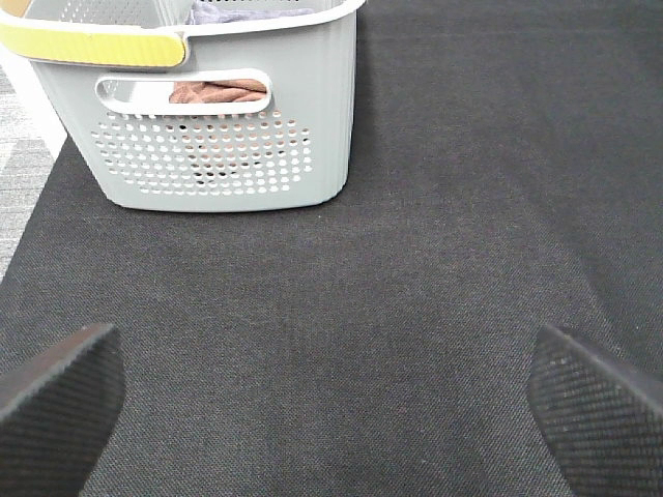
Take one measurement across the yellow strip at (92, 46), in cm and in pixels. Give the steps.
True size ≈ 1.7 cm
Edge pixels: (91, 63), (93, 33)
Apparent size = sqrt((93 - 91)^2 + (63 - 33)^2) = 30 px
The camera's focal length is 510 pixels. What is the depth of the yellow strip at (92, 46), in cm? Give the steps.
Depth = focal length * true size / apparent size = 510 * 1.7 / 30 = 28.9 cm
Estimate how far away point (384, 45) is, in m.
0.589
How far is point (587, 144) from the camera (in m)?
0.474
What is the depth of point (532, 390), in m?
0.114
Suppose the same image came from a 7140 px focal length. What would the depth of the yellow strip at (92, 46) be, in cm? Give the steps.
Depth = focal length * true size / apparent size = 7140 * 1.7 / 30 = 404.6 cm
